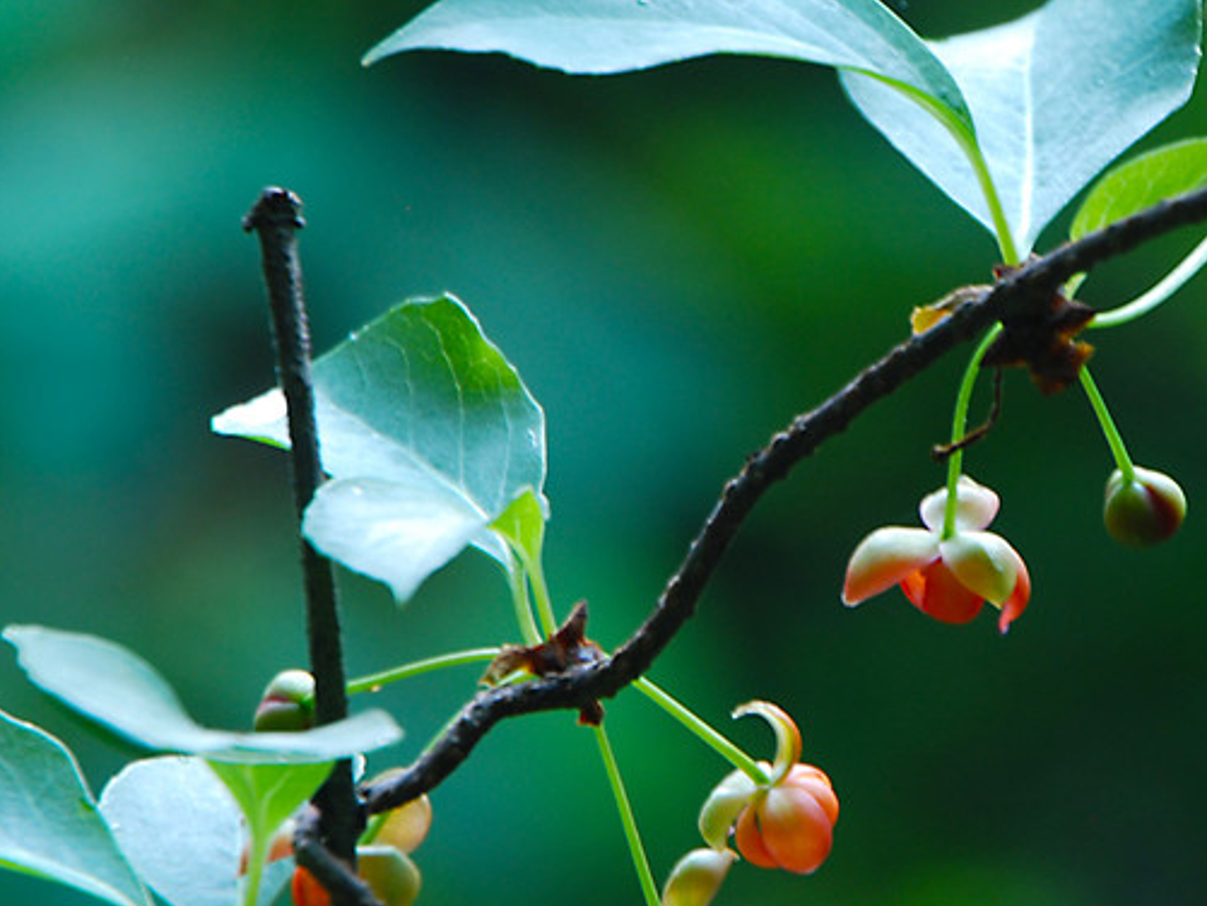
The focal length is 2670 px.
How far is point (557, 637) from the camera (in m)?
0.23
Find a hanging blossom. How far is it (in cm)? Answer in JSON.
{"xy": [945, 562], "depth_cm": 23.7}
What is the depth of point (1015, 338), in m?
0.22
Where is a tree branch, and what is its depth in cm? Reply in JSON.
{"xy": [1172, 220], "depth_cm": 20.1}
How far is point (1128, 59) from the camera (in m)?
0.25
